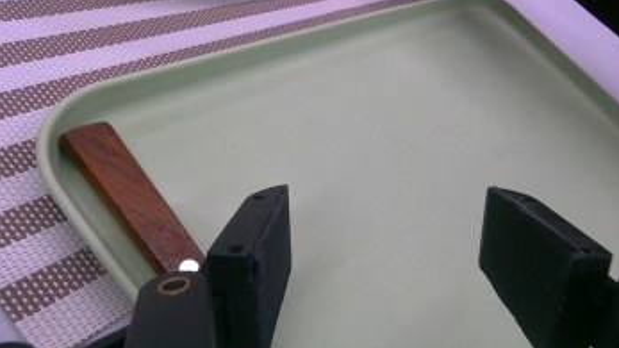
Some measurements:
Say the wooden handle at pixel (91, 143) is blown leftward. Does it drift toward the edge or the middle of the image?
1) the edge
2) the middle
1
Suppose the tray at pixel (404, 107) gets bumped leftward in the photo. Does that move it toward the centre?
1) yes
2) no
1
